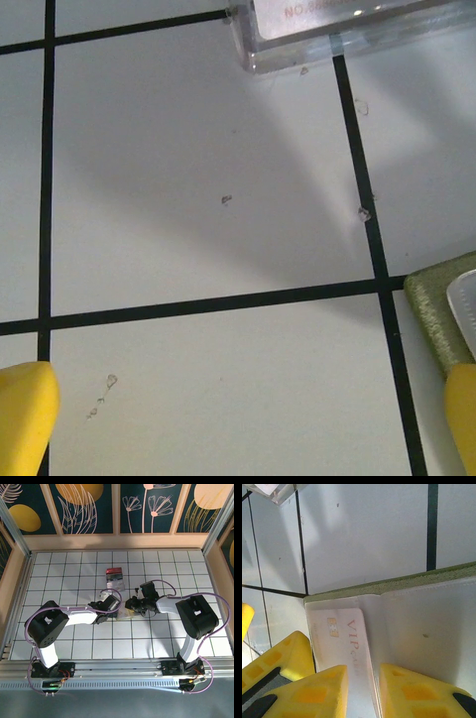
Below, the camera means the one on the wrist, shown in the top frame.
Which way and how far, horizontally and vertically, to line the fingers up with the card holder located at (432, 314) (m)?
right 0.049 m and up 0.008 m
For this image, determine the depth of the card holder located at (432, 314). Give it in m.
0.104 m
